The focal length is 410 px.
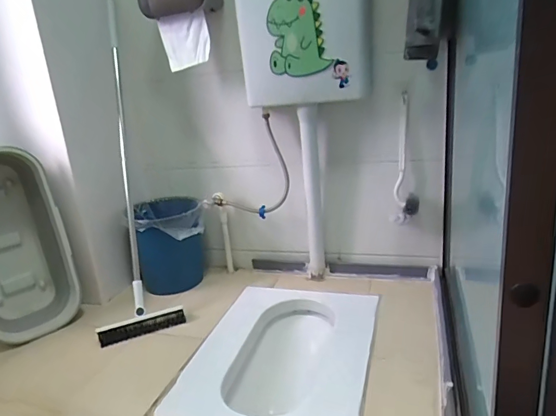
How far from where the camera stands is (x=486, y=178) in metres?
1.194

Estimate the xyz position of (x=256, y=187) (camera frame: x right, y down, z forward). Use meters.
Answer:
(-0.073, -0.071, 1.423)

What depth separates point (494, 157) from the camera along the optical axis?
1.151 meters

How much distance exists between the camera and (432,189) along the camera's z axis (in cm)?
119.4

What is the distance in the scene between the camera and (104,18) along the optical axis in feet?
3.861

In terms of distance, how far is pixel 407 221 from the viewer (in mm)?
1205

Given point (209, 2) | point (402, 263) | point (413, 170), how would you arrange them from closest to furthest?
1. point (209, 2)
2. point (413, 170)
3. point (402, 263)

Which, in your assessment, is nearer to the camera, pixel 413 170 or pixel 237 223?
pixel 413 170

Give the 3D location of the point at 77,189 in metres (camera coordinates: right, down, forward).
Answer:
(-0.585, -0.055, 1.205)

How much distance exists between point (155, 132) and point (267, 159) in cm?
41.8

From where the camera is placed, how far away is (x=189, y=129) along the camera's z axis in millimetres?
1377

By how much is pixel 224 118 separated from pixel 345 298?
0.667 m

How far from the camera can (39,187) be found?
119.9 cm

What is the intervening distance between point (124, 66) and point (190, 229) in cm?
54.4

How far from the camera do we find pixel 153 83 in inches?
49.62

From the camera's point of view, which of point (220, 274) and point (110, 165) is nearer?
point (110, 165)

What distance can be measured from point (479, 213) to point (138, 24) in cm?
113.2

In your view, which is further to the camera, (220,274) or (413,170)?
(220,274)

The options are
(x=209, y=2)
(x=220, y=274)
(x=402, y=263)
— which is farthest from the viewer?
(x=220, y=274)

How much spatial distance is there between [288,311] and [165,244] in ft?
1.406

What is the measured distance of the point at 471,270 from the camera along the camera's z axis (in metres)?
1.268

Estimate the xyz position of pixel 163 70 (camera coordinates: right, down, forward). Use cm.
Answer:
(-33.7, -40.2, 121.0)

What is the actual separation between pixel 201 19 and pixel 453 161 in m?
0.786
